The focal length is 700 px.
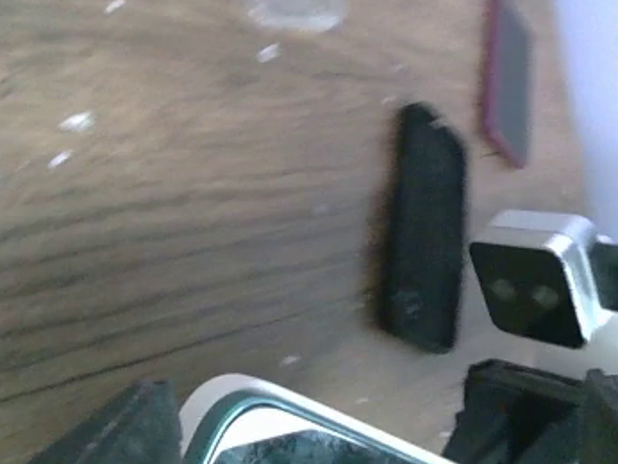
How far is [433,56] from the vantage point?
48.6 cm

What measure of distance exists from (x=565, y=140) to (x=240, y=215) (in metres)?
0.458

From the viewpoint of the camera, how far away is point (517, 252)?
0.744 feet

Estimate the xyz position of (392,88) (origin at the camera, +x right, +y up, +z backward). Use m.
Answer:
(0.053, 0.092, -0.440)

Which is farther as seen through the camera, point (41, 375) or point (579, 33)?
point (579, 33)

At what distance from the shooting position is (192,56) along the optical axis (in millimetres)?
314

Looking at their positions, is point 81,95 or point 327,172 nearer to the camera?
point 81,95

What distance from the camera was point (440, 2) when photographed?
1.659ft

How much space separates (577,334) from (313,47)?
223mm

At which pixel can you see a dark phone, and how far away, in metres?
(506,79), 0.561 metres

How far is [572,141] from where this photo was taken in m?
0.694

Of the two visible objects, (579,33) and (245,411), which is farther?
(579,33)

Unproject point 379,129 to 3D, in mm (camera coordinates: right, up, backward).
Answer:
(44, 63, -424)

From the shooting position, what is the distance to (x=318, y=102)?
0.381m

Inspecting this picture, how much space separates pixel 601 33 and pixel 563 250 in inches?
23.69

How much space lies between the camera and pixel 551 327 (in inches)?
9.23

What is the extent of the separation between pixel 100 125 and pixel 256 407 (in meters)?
0.156

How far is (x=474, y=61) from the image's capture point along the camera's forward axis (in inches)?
21.17
